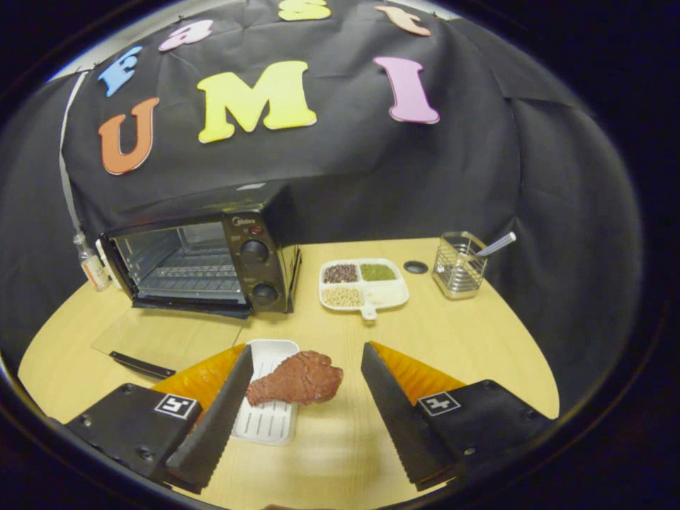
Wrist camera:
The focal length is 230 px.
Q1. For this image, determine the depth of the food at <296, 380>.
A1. 16.1 cm.

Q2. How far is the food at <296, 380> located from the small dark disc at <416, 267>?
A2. 37.9 cm.

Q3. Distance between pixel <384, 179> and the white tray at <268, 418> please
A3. 66.9 cm.

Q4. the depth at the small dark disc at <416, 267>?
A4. 47.1 cm.

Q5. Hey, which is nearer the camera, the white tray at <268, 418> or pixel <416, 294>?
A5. The white tray at <268, 418>.

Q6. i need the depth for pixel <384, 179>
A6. 62.3 cm.

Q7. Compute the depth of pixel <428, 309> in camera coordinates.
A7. 35.9 cm.

